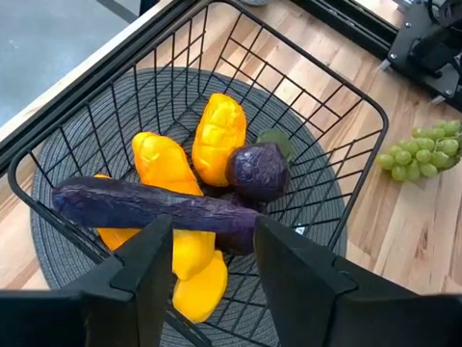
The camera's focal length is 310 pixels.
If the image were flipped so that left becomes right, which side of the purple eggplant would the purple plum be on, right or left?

Left

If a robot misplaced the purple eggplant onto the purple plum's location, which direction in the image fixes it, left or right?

Left

